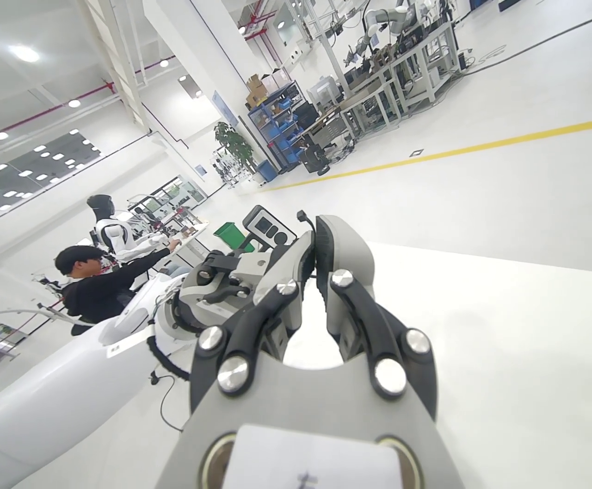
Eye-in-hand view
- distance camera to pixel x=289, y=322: 8.4 centimetres.
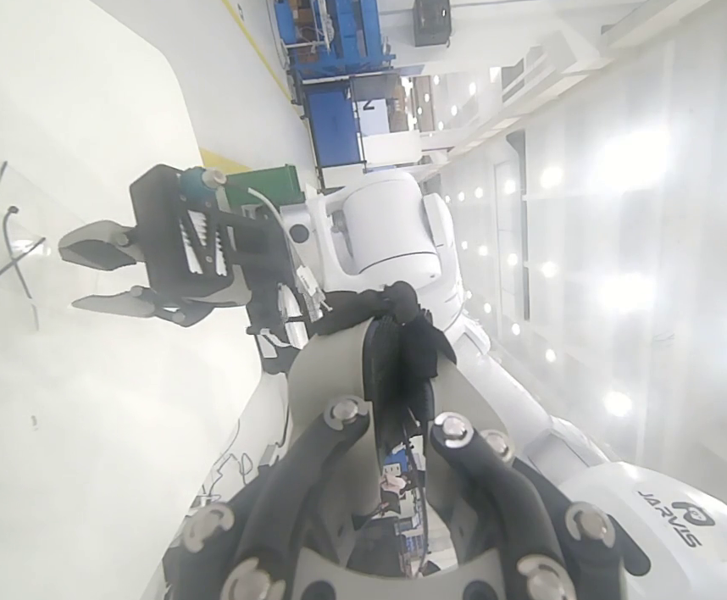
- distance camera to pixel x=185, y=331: 56.8 centimetres.
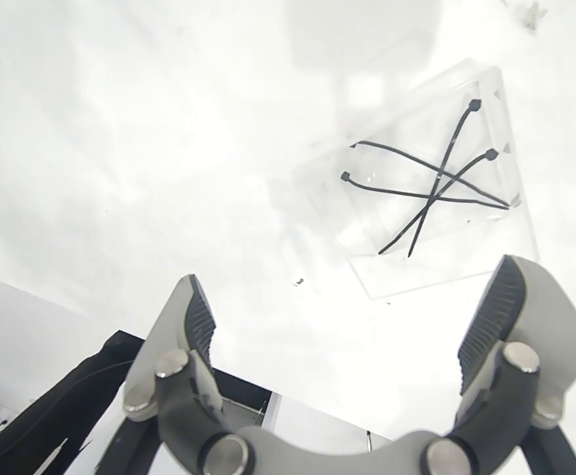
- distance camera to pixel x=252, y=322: 29.6 centimetres.
